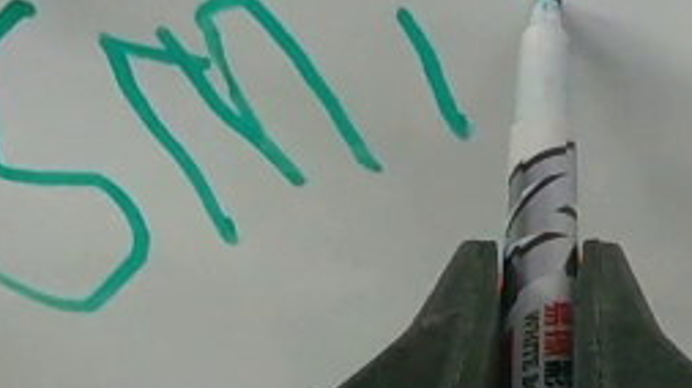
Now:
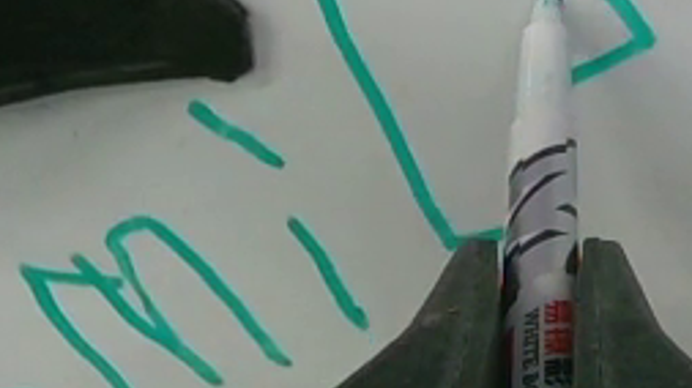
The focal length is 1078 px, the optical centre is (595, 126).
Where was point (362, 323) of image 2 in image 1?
[463, 132]
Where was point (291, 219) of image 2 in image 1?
[401, 10]
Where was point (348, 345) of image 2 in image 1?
[446, 154]
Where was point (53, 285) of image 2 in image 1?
[134, 60]
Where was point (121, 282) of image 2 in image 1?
[208, 64]
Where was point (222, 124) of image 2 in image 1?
out of view
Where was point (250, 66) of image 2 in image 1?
out of view
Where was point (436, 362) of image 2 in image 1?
on the gripper
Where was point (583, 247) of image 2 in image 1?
on the gripper
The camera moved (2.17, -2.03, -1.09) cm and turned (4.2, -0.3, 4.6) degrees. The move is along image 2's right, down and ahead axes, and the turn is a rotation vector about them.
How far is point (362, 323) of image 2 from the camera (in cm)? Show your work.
In image 1: (463, 132)
Lens distortion: small
Corrected for the turn = (463, 132) rotated by (-4.2, 0.3, -4.6) degrees = (472, 221)
Shift in x = 472 − 362 = 110 px
Pixels from centre = 472 − 595 = -123 px
Depth = (focal length × move right − pixels from centre × move ahead) / shift = (1078 × 2.17 − (-123) × (-1.09)) / 110 = (2339.26 − 134.07) / 110 = 2205.19 / 110 = 20.0 cm
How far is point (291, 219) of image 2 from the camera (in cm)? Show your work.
In image 1: (401, 10)
Lens distortion: small
Corrected for the turn = (401, 10) rotated by (-4.2, 0.3, -4.6) degrees = (402, 105)
Shift in y = 105 − 219 = -114 px
Pixels from centre = 105 − 126 = -21 px
Depth = (focal length × move down − pixels from centre × move ahead) / shift = (1078 × (-2.03) − (-21) × (-1.09)) / (-114) = (-2188.34 − 22.89) / (-114) = -2211.23 / (-114) = 19.4 cm
